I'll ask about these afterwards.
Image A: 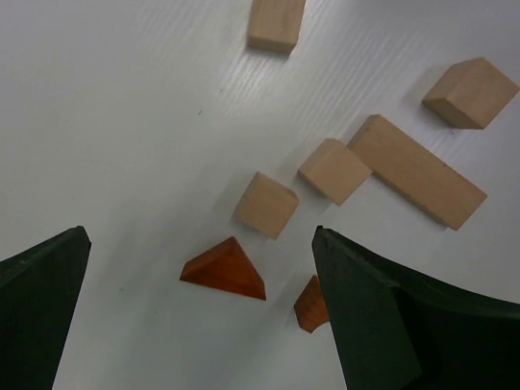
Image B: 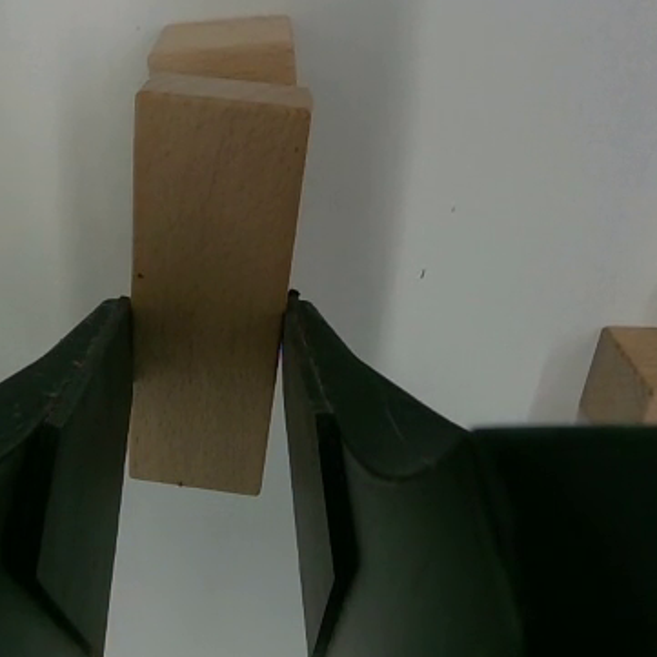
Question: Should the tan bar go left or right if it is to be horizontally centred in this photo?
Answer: right

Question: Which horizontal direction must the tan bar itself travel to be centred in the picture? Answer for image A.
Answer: left

